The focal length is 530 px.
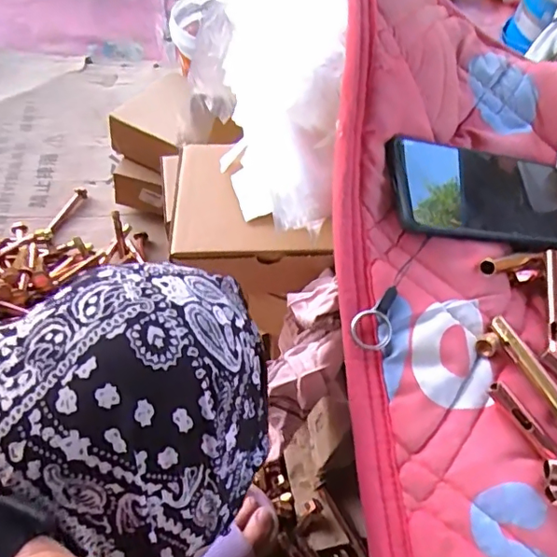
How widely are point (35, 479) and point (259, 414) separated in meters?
0.112

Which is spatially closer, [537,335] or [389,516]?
[389,516]

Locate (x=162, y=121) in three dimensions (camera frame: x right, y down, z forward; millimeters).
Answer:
(-169, -230, 770)

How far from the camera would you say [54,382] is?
0.242 metres

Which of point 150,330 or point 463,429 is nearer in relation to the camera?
point 150,330

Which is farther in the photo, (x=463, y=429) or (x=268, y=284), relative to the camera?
(x=268, y=284)

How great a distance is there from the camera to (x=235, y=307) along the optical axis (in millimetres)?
286

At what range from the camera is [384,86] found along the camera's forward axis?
0.361 meters

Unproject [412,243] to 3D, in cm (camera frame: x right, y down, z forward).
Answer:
(9.1, -2.3, 34.9)

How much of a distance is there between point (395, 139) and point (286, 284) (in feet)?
0.591

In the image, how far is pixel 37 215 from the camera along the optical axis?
89.4 centimetres

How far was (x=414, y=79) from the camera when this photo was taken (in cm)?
38.1

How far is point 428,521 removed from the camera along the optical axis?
0.918 ft

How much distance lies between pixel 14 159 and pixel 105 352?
0.831 metres

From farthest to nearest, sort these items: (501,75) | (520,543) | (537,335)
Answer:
(501,75), (537,335), (520,543)

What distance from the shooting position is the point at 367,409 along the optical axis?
0.312m

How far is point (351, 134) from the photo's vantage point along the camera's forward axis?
349 millimetres

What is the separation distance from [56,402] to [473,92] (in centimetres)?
39.2

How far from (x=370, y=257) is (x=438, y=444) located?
0.390 ft

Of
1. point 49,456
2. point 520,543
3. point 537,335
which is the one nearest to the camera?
point 49,456

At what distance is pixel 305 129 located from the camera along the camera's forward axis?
1.190 feet

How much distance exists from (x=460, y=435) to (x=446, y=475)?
0.078 feet

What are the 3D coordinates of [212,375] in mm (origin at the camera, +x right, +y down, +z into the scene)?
(-31, 45, 253)
